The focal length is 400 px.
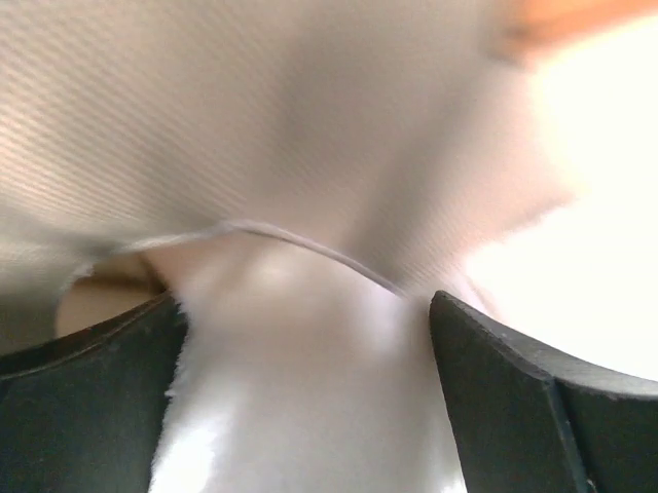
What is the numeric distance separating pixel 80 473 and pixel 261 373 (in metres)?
0.057

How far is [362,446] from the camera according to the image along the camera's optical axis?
0.416 feet

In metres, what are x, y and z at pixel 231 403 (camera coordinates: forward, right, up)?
(0.125, -0.030, -0.048)

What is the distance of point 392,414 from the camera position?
0.132 metres

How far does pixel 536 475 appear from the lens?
75mm

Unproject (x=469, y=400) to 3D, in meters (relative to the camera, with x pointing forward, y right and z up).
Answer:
(0.107, 0.038, -0.040)

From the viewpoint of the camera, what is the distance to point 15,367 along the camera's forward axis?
0.243ft

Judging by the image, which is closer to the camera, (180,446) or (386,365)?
(180,446)

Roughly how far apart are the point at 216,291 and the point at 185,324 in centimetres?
1.5

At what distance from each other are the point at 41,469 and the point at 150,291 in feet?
0.210

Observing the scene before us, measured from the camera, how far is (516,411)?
0.264 feet

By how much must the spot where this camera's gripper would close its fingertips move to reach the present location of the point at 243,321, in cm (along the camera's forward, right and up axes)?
(-1.3, -2.3, -0.7)

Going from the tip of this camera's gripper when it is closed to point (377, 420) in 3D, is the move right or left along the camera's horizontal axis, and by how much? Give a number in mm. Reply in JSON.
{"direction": "right", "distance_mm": 22}

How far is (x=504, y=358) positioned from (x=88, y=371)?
88 mm

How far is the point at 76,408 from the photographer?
8.0cm

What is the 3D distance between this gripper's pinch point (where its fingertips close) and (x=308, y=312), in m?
0.010

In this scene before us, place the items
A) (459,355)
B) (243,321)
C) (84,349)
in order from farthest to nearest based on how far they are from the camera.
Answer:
(243,321)
(459,355)
(84,349)

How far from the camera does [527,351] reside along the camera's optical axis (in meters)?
0.088

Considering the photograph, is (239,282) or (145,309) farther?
(239,282)

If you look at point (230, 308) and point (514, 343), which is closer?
point (514, 343)

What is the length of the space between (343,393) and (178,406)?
0.171 feet

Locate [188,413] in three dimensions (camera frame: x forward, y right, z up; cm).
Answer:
(12.1, -4.2, -5.0)

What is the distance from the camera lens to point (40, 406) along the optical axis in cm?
7.0

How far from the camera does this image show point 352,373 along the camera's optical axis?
0.135 metres

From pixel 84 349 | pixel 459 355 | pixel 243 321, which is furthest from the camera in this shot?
pixel 243 321

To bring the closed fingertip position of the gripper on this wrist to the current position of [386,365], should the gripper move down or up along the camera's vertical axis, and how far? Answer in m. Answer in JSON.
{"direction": "down", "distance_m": 0.022}
